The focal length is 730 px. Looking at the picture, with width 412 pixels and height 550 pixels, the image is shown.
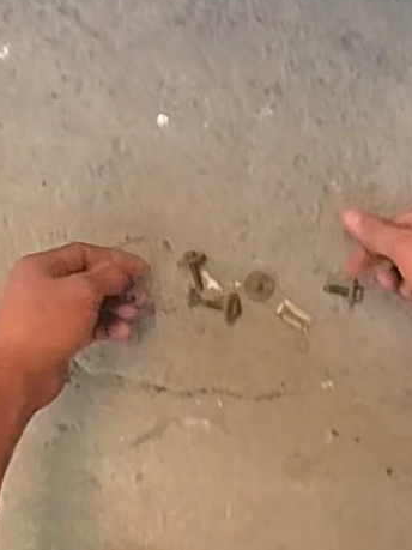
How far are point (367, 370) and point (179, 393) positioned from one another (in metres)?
0.15

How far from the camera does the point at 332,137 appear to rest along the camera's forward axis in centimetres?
59.8

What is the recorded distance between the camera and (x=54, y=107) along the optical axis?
0.62 metres

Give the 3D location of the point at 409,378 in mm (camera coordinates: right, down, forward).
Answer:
(161, 82, 571)

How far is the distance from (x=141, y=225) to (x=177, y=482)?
20.5 cm

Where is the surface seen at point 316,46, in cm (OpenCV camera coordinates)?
(9.4, -19.3, 61.1)

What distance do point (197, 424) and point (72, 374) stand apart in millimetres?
107

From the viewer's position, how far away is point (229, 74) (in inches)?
24.03

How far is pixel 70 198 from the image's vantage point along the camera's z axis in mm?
607

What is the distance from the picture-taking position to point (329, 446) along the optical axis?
567 mm

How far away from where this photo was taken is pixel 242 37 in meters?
0.61

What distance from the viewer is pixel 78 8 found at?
0.63 meters

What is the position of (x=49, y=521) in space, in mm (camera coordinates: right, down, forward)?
(-119, 189, 572)

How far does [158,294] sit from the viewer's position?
1.936ft

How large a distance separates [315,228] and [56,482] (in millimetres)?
285

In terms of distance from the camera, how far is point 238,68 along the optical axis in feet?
2.00

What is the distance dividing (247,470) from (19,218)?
0.27 meters

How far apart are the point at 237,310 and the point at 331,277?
0.08 metres
